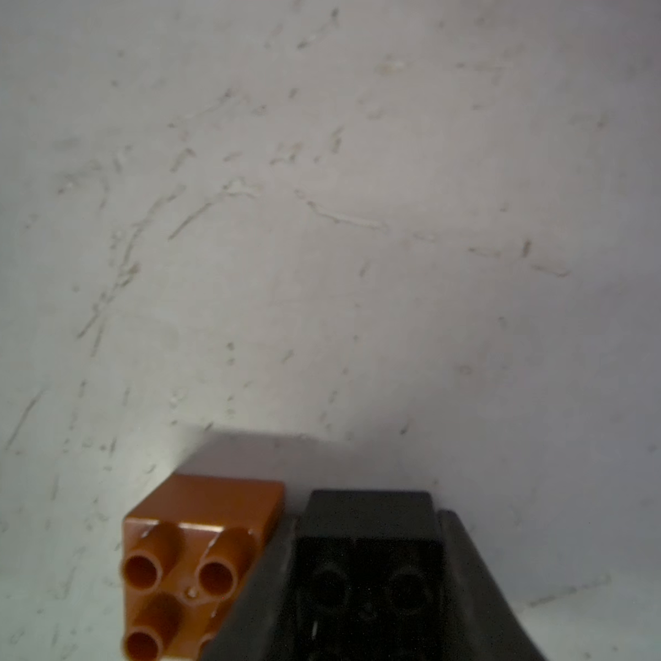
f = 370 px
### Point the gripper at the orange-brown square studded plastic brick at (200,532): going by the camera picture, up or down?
up

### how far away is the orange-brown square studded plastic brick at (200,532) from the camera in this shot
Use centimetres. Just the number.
8.3

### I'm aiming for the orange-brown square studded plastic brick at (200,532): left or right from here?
left

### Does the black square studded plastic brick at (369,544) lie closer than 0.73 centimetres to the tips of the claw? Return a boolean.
false

